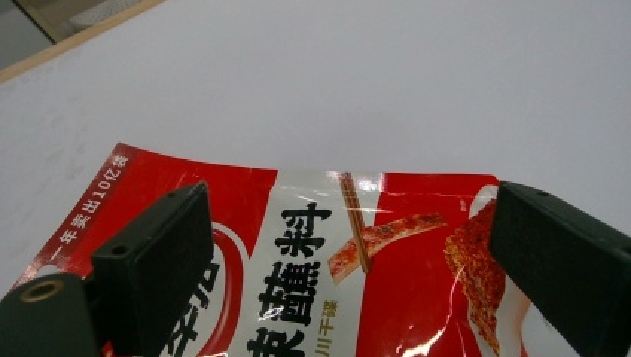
Along the viewing axis, point (145,188) lies beyond point (558,219) by 11 cm.
From the viewpoint of this photo, point (588,29) is 21 cm away.
Between point (395,333) and point (167,97), the one that comes first in depth is point (395,333).
Point (430,94) lies at roughly 20 cm from the camera.
